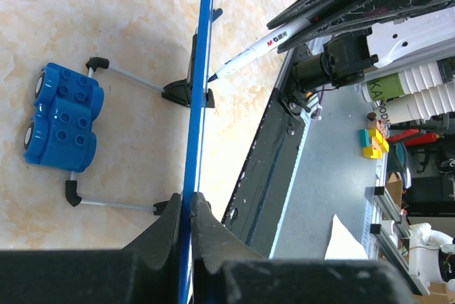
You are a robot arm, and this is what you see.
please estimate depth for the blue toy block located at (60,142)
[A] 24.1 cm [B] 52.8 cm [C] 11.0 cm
A

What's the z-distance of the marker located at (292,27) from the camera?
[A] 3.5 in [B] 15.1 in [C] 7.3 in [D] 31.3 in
C

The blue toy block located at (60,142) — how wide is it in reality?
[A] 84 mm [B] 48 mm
B

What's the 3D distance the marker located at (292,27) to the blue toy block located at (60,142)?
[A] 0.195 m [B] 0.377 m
A

